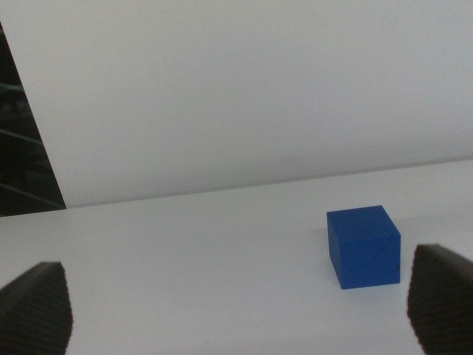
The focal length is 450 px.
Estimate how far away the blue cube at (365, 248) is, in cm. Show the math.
Actual size ≈ 6.6 cm
Edges: (361, 208), (369, 285)
Size in pixels = sqrt((369 - 361)^2 + (285 - 208)^2) = 77 px
Depth = focal length * actual size / size in pixels = 450 * 6.6 / 77 = 38.6 cm
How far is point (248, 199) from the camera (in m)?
0.565
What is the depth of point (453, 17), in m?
0.546
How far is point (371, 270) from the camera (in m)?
0.380
